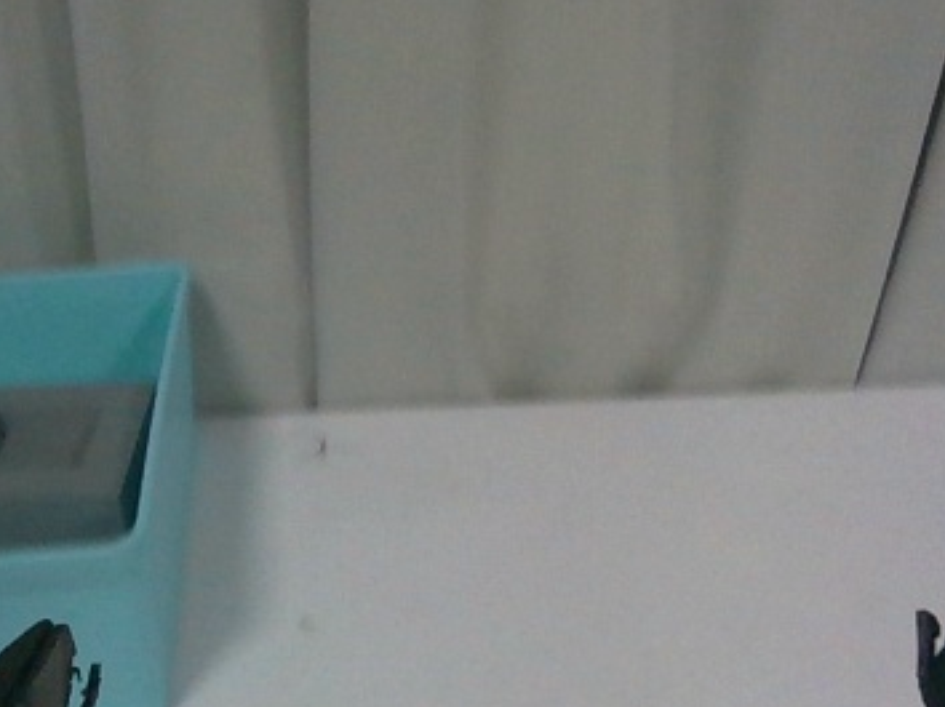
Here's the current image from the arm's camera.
Teleop check — nudging the hand 10 cm forward, would it still be short of the gray square-recess cube near (x=28, y=465)?
Answer:
yes
Do we move right or left to line up with the gray square-recess cube near (x=28, y=465)? Tell me briefly.
Answer:
My answer: left.
